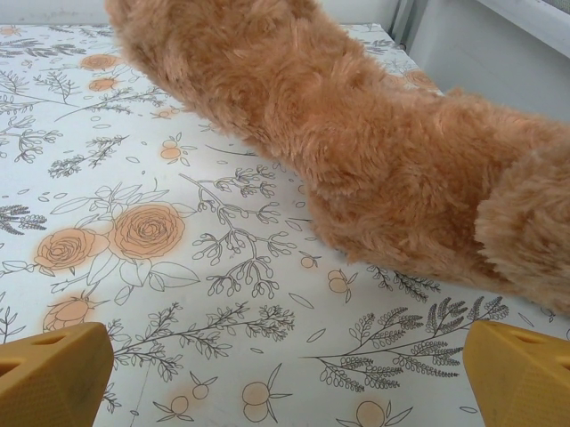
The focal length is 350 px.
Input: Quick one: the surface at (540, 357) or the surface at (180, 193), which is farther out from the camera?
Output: surface at (180, 193)
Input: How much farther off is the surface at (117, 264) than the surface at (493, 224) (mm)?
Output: 73
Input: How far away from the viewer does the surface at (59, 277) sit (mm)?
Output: 170
